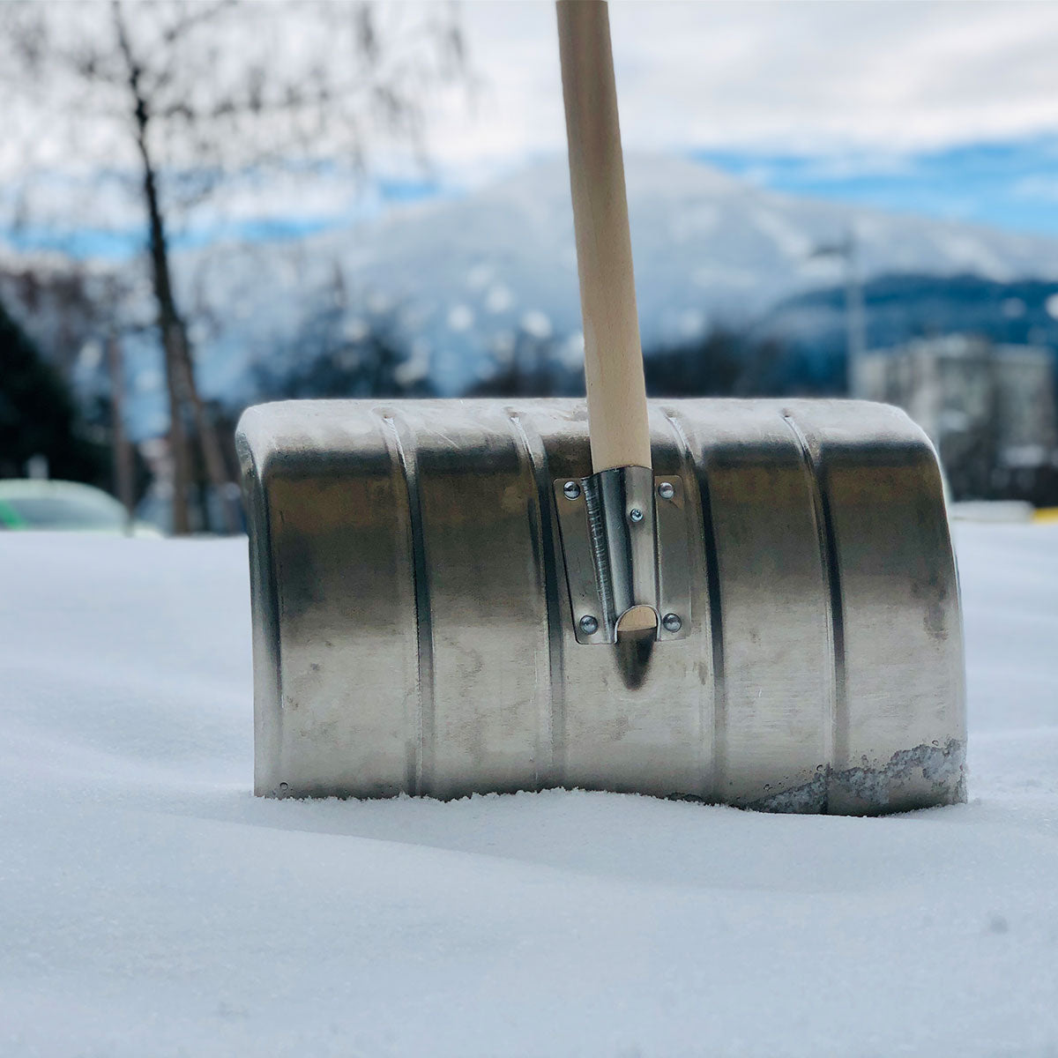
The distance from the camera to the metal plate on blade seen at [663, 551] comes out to 1.2 meters.
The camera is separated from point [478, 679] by 1.2 meters.
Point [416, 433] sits 1.3 meters from the camera.
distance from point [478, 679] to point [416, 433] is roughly 0.2 meters
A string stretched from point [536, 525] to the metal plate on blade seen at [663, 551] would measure 0.1 meters.
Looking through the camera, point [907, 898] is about 1.1 meters away.
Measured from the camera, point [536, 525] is 1.2 meters away.
